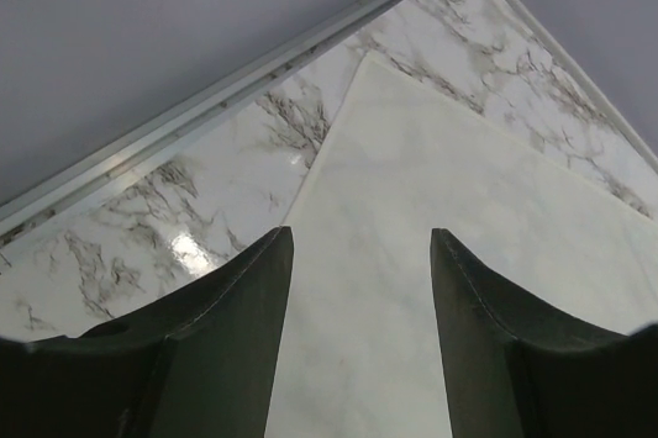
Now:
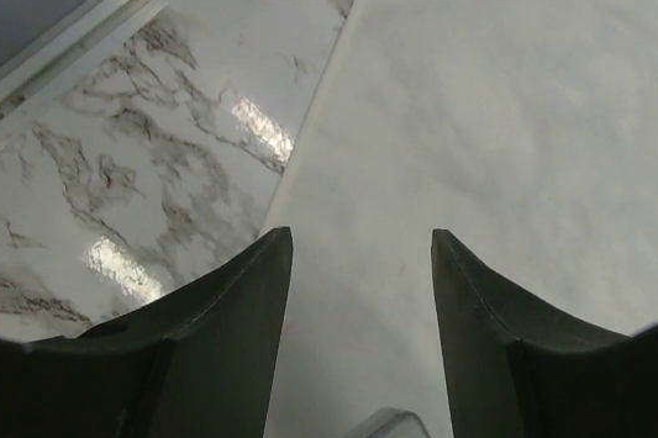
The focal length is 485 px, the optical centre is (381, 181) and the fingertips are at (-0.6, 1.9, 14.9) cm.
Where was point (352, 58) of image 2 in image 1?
[312, 197]
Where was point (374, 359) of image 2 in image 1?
out of view
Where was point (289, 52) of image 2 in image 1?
[266, 190]
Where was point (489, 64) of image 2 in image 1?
[411, 207]
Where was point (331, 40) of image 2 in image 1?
[298, 183]
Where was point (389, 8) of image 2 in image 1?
[341, 163]
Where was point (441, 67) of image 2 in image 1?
[376, 207]
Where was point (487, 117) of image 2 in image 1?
[409, 245]
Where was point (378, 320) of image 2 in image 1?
[320, 403]
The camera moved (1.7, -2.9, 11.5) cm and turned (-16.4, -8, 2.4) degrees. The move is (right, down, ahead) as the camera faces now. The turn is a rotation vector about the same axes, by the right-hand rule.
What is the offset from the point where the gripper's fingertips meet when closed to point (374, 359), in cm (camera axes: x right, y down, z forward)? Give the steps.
Same point in image 1: out of view, so can't triangulate
Depth ~ 33.0 cm
Right of the camera = (x - centre x) * depth / focal length = (374 - 381) * 33.0 / 485 = -0.5 cm
Down from the camera = (y - centre y) * depth / focal length = (359 - 181) * 33.0 / 485 = 12.1 cm
From the fingertips = (right, down, depth) - fingertips = (-0.5, 12.1, 33.0) - (-0.6, 1.9, 14.9) = (0.1, 10.2, 18.1) cm
Would closing now pinch that exact spot? no
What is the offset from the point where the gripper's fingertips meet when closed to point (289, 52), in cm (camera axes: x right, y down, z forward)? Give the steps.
Same point in image 1: (266, 190)
Lens distortion: small
Corrected for the turn = (266, 190) rotated by (16.4, 8, -2.4) degrees = (331, 53)
Disparity in x = 331 - 289 = 42 px
Pixels from centre = 331 - 381 = -50 px
Depth = (focal length * move right - pixels from centre * move ahead) / disparity = (485 * 1.7 - (-50) * 11.5) / 42 = (824.5 - (-575)) / 42 = 1399.5 / 42 = 33.3 cm
Right of the camera = (x - centre x) * depth / focal length = (289 - 381) * 33.3 / 485 = -6.3 cm
Down from the camera = (y - centre y) * depth / focal length = (52 - 181) * 33.3 / 485 = -8.9 cm
From the fingertips = (right, down, depth) - fingertips = (-6.3, -8.9, 33.3) - (-0.6, 1.9, 14.9) = (-5.7, -10.8, 18.4) cm
Would closing now pinch that exact spot? no
